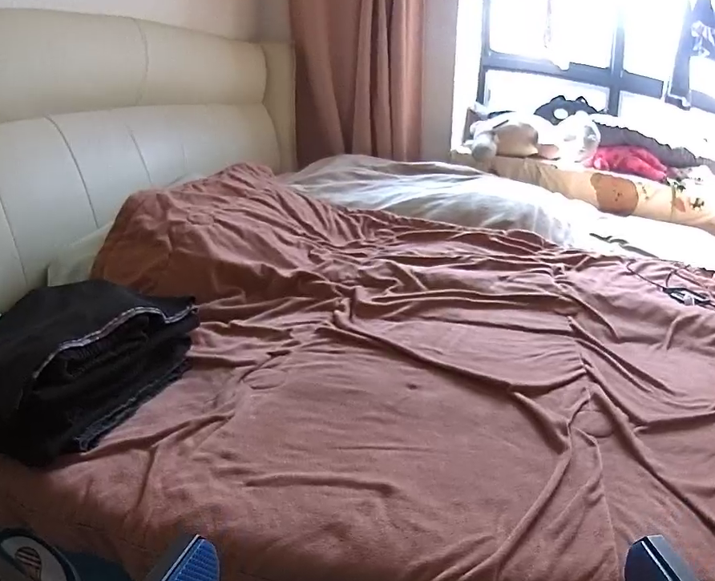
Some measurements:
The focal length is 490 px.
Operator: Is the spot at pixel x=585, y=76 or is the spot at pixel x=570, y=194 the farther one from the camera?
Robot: The spot at pixel x=585, y=76
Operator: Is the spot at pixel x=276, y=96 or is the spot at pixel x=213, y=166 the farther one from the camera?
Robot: The spot at pixel x=276, y=96
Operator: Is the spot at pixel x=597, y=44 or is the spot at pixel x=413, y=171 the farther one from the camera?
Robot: The spot at pixel x=597, y=44
